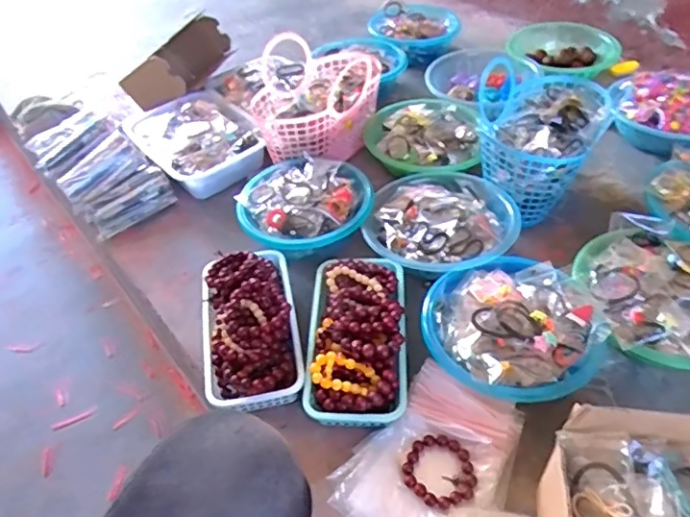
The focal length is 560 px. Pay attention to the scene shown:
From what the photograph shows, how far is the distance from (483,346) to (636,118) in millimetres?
614

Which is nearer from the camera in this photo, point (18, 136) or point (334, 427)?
point (334, 427)

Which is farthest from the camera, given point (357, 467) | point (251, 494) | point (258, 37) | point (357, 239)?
point (258, 37)

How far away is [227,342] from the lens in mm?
736

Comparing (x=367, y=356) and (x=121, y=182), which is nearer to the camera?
(x=367, y=356)

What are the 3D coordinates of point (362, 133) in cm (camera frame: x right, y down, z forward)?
(3.4, -23.9, 106.7)

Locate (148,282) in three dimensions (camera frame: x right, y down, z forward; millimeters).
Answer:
(-343, 41, 966)

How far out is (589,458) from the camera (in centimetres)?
53.1

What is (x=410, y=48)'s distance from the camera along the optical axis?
133.7cm

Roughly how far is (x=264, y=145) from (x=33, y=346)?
0.610 metres

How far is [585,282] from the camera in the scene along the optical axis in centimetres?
76.4

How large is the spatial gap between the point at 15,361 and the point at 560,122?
3.562 feet

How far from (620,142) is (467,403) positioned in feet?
2.207

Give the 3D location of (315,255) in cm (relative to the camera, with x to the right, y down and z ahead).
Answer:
(-4.7, -0.5, 90.1)

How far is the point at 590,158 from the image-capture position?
1.084 metres

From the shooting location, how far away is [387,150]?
1.034 m

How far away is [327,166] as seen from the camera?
95.2 centimetres

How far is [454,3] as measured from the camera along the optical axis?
1670 millimetres

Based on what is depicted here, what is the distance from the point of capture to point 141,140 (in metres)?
1.154

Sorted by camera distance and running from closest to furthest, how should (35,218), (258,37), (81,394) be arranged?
(81,394)
(35,218)
(258,37)

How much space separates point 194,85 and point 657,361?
3.357 ft

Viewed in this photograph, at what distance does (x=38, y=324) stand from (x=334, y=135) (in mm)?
726

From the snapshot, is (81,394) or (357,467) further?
(81,394)
